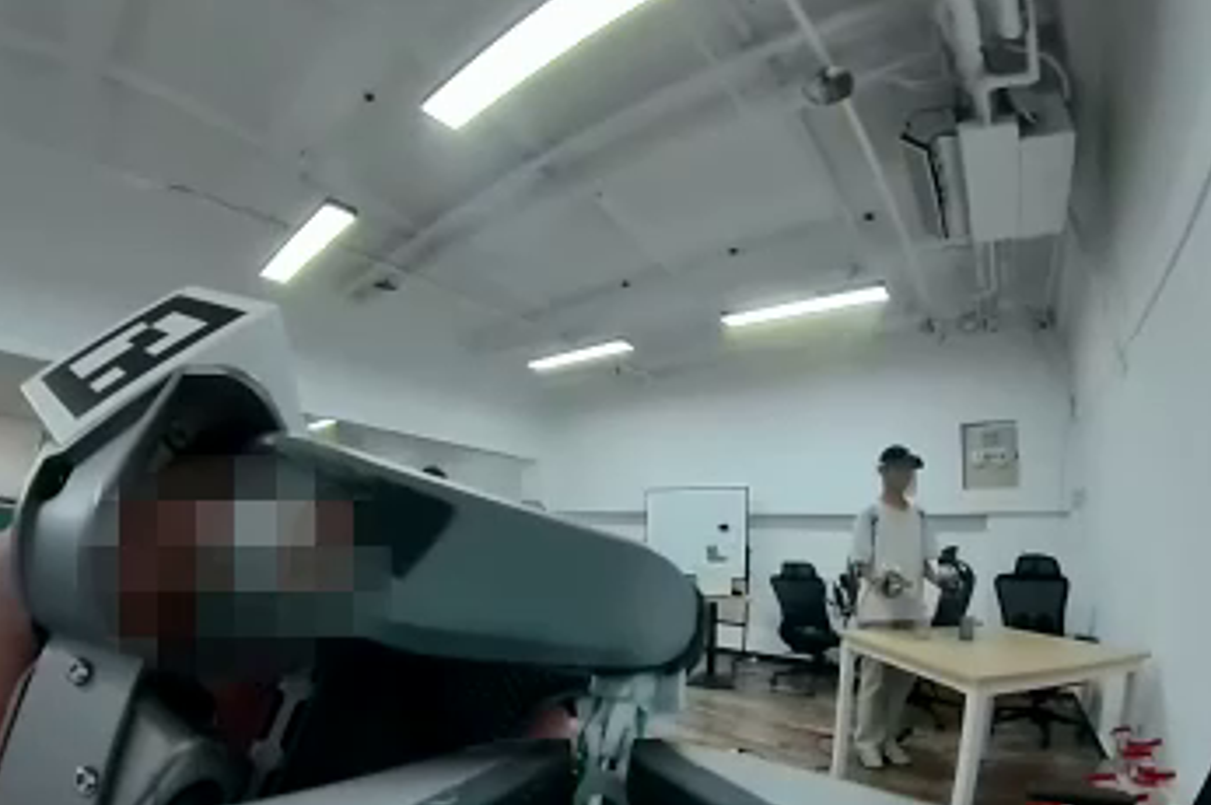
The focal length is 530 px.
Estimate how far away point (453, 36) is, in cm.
231.0
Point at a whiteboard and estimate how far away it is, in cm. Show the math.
Location: (694, 526)
Opposite edges: (645, 532), (747, 532)
Size in pixels = 747 - 645 = 102 px
Physical size ≈ 111.0 cm
Depth = focal length * physical size / size in pixels = 530 * 111.0 / 102 = 576.8 cm
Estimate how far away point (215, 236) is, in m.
3.69
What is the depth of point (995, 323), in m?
3.76
